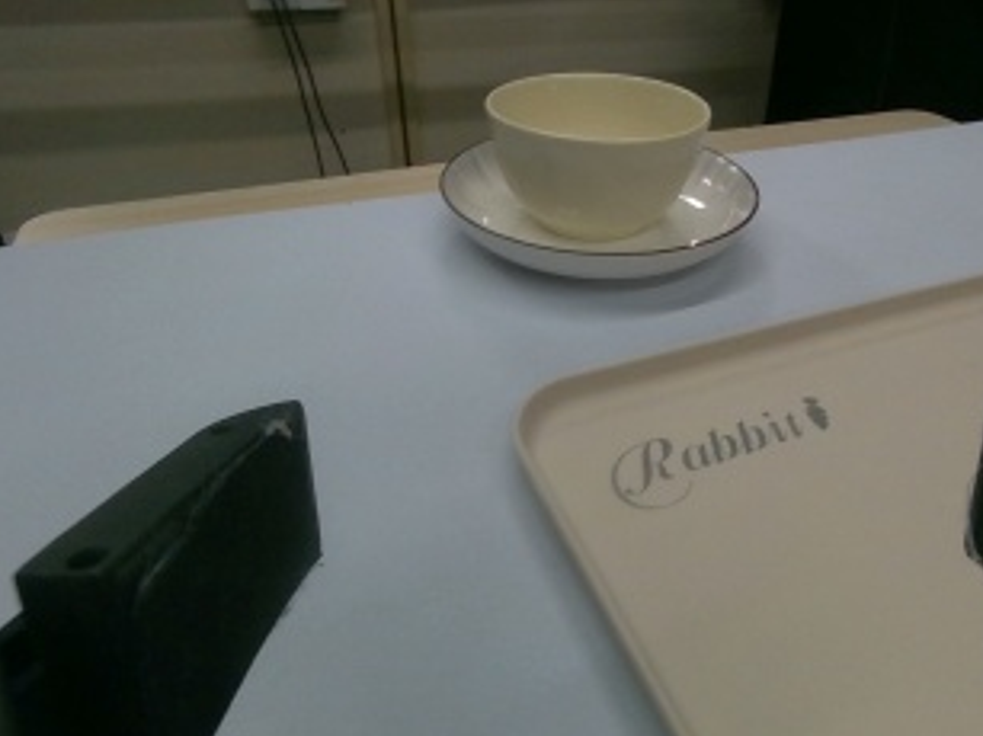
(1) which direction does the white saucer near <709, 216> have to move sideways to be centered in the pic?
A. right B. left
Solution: B
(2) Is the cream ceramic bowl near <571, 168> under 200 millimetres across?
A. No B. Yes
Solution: B
